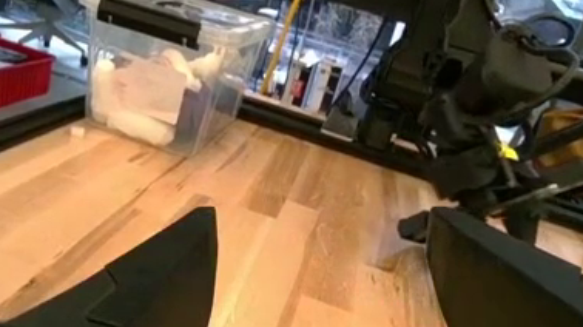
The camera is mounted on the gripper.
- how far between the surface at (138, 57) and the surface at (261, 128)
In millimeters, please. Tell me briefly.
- A string stretched from the surface at (138, 57) to the surface at (261, 128) would measure 294 mm.
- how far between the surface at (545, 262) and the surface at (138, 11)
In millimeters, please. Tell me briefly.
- A string stretched from the surface at (545, 262) to the surface at (138, 11) would measure 534 mm.
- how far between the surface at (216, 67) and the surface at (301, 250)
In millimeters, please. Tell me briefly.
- A string stretched from the surface at (216, 67) to the surface at (301, 250) would measure 231 mm.
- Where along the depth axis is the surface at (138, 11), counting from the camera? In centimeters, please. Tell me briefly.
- The surface at (138, 11) is at a depth of 53.5 cm.
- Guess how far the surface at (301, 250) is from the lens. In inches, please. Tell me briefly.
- In this image, the depth of the surface at (301, 250) is roughly 20.2 in.
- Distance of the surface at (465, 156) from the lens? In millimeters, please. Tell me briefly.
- Seen from the camera, the surface at (465, 156) lies at a depth of 484 mm.
